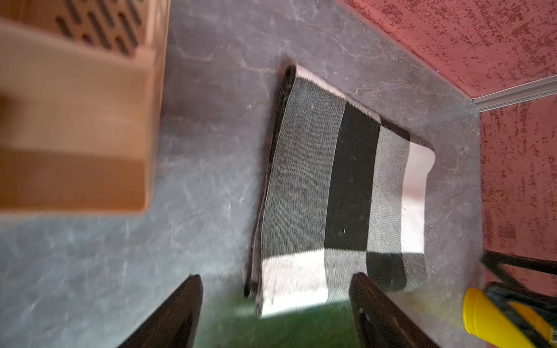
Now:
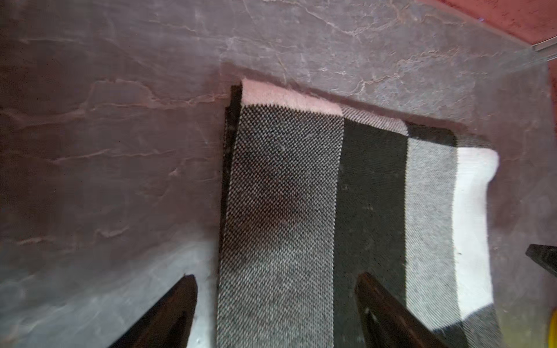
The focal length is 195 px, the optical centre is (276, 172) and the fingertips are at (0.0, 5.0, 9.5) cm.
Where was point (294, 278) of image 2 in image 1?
[308, 183]
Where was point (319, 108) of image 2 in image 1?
[333, 91]
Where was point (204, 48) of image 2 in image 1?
[272, 42]
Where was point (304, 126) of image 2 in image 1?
[324, 97]
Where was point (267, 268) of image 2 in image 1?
[295, 170]
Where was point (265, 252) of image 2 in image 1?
[295, 161]
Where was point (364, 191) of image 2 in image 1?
[352, 147]
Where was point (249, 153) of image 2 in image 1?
[295, 103]
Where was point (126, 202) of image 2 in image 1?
[224, 114]
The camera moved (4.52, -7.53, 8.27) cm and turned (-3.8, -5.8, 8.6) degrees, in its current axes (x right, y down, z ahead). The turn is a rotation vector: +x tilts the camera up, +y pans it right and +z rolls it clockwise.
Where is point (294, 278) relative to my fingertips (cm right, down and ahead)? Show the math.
Match in image 1: (308, 183)
Lens distortion: small
Corrected for the turn = (308, 183) rotated by (3.8, 5.8, -8.6) degrees = (329, 164)
Shift in y = 164 - 278 = -114 px
Pixels from centre = 164 - 172 = -8 px
Depth = (focal length * move down - pixels from centre * move ahead) / shift = (195 * (-7.53) - (-8) * 8.27) / (-114) = (-1468.35 - (-66.16)) / (-114) = -1402.19 / (-114) = 12.3 cm
Right of the camera: about 1.2 cm
Down from the camera: about 6.3 cm
Offset = (right, down, depth) - fingertips = (1.2, 6.3, 12.3) - (0.0, 5.0, 9.5) = (1.2, 1.3, 2.8) cm
Between the fingers? no
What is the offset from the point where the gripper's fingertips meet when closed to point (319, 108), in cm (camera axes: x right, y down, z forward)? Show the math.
Match in image 1: (333, 91)
Lens distortion: small, but non-square pixels can throw off triangulation
Depth: about 14.0 cm
Right of the camera: about 3.1 cm
Down from the camera: about -4.3 cm
Offset = (right, down, depth) - fingertips = (3.1, -4.3, 14.0) - (0.0, 5.0, 9.5) = (3.1, -9.3, 4.5) cm
Between the fingers? no
